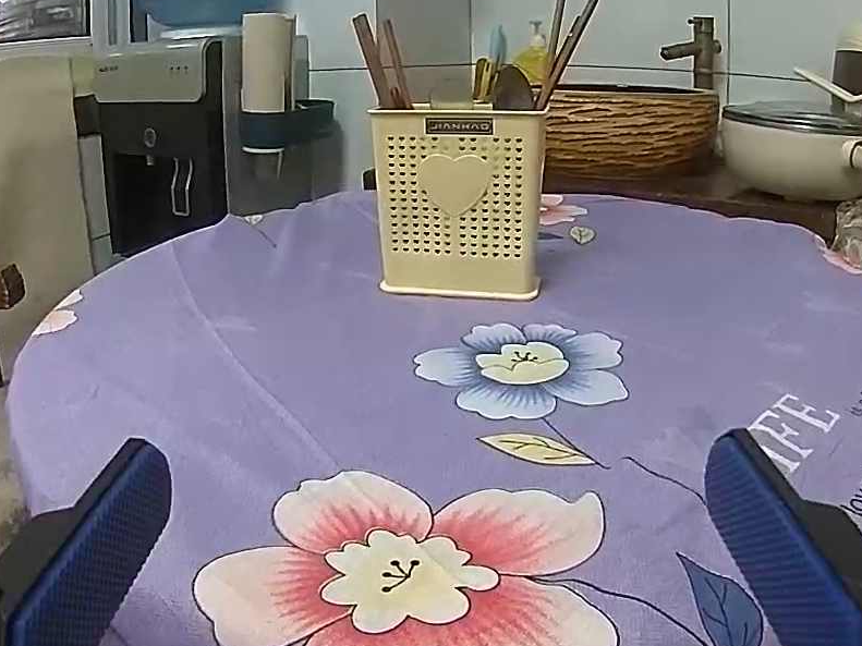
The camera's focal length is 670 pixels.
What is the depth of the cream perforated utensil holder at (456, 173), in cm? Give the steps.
Real size: about 13.0 cm
Edges: (377, 197), (538, 203)
Size in the image = sqrt((538 - 377)^2 + (203 - 197)^2) = 161 px
Distance from the camera = focal length * real size / size in the image = 670 * 13.0 / 161 = 54.1 cm
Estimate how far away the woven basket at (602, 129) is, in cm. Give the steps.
Real size: about 14.0 cm
Edges: (631, 174), (634, 86)
Size in the image = sqrt((634 - 631)^2 + (174 - 86)^2) = 88 px
Distance from the camera = focal length * real size / size in the image = 670 * 14.0 / 88 = 106.6 cm
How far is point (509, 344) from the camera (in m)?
0.46
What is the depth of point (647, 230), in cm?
72.2
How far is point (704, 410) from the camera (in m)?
0.34
